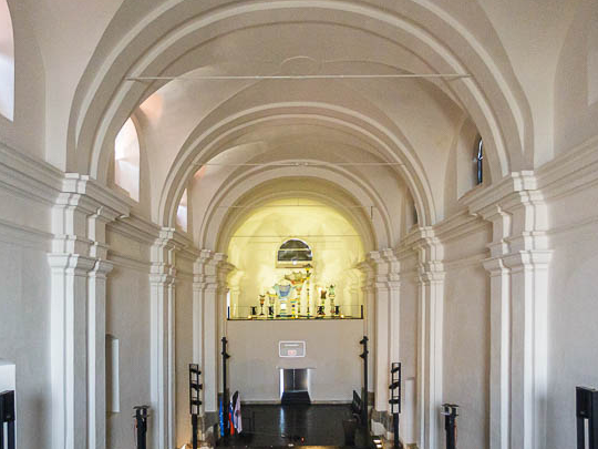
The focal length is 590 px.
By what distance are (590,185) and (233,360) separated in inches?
816

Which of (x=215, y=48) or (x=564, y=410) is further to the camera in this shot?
(x=215, y=48)

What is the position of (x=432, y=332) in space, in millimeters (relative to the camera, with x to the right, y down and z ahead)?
(3003, 2424, 13120)

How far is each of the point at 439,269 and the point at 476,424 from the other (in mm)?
3846

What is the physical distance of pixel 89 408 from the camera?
8267 millimetres

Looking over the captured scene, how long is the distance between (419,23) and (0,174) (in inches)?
230

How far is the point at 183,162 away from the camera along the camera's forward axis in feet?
44.3

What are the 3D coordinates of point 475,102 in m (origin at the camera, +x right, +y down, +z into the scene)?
(2.65, -1.82, 8.96)

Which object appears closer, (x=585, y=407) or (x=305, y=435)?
(x=585, y=407)

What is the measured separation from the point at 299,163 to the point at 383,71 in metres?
6.96

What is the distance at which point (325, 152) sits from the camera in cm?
1892

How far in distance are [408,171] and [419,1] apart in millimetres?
6455

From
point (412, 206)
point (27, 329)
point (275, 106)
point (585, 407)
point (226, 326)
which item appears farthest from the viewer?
point (226, 326)

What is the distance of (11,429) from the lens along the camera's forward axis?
5.48 metres

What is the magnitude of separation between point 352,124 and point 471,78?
19.1ft

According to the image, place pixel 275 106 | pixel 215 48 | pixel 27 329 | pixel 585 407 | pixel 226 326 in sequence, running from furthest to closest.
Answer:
pixel 226 326 → pixel 275 106 → pixel 215 48 → pixel 27 329 → pixel 585 407

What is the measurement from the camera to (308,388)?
2594 cm

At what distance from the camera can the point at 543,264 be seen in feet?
25.6

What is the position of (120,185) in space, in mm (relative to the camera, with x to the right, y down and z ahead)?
(-3543, -757, 11707)

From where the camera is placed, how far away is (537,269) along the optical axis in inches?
309

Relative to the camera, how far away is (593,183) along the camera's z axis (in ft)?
21.6

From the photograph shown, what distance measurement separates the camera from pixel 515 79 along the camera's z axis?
7786mm

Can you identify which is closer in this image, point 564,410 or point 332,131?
point 564,410
